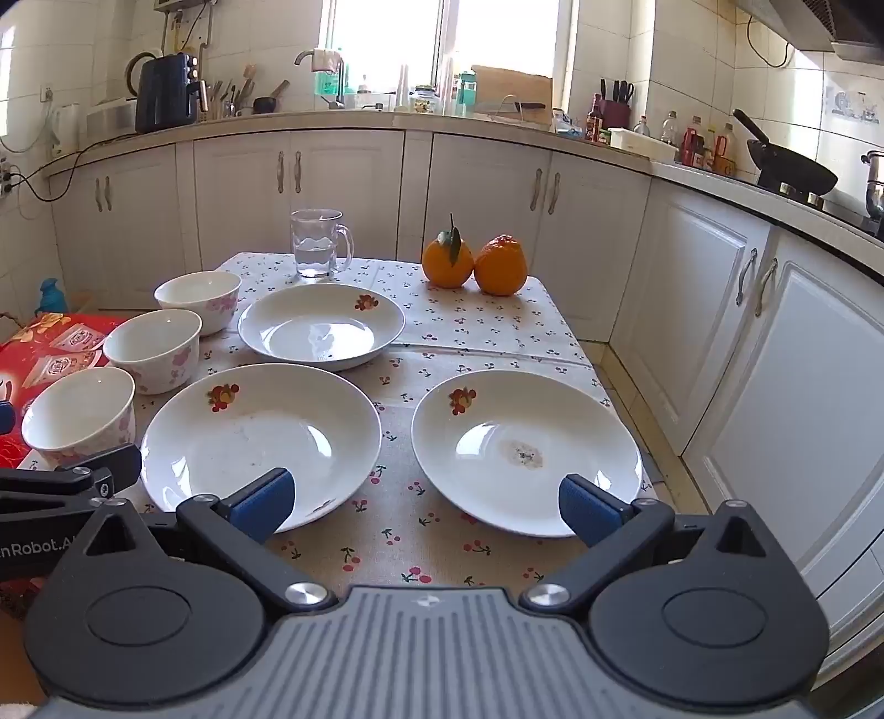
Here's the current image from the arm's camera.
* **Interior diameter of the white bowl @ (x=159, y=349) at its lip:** 4 in
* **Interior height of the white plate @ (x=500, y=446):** 1 in
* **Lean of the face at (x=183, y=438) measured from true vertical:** 52 deg
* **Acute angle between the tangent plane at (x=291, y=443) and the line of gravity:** 85 deg
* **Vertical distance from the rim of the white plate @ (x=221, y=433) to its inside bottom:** 1 in
